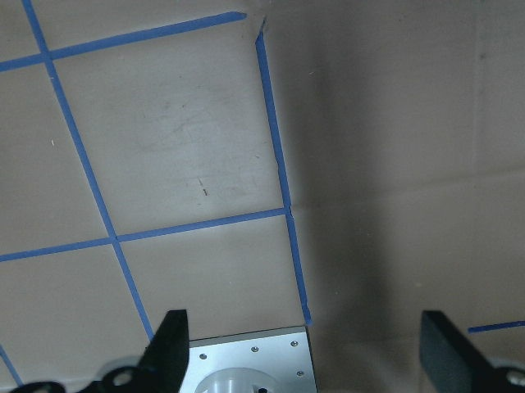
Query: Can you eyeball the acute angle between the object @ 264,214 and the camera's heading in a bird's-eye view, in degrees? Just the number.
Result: 76
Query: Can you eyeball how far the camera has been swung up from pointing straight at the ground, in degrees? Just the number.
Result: 23
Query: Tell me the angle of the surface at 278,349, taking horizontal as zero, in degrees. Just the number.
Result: 1
